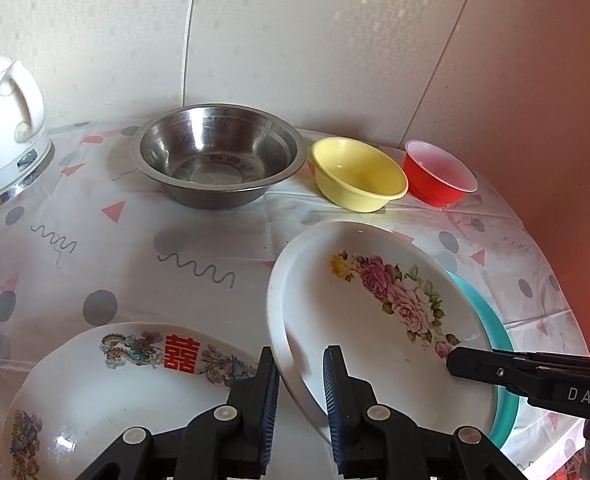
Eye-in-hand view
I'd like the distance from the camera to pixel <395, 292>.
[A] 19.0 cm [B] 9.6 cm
[A]
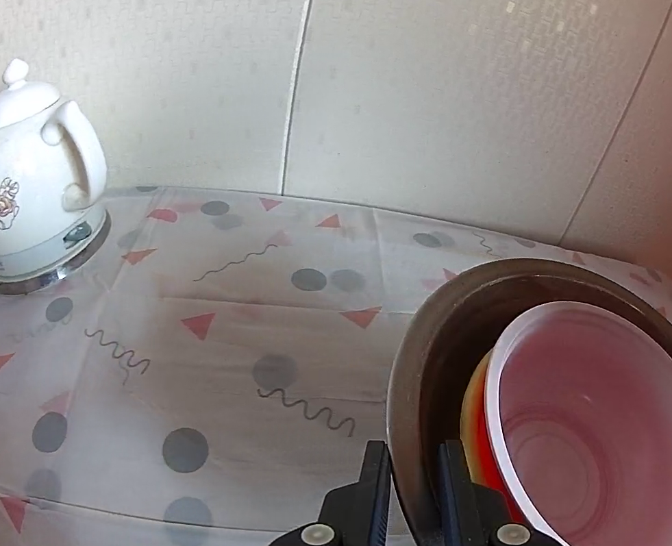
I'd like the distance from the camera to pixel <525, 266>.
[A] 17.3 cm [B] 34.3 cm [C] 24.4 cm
[A]
